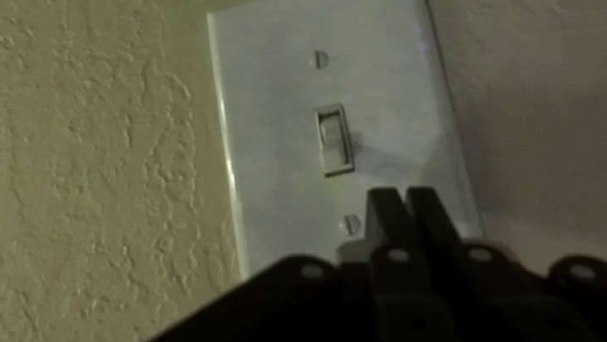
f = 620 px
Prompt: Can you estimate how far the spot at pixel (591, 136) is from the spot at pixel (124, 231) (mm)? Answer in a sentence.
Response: That's roughly 167 mm.

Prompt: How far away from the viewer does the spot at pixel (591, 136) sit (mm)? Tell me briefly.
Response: About 195 mm.

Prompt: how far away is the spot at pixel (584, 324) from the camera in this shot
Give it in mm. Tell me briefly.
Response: Somewhere near 98 mm.

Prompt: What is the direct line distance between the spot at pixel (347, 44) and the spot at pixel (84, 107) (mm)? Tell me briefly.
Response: approx 110 mm

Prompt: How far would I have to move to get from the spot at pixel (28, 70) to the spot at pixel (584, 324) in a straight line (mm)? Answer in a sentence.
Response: My estimate is 239 mm.

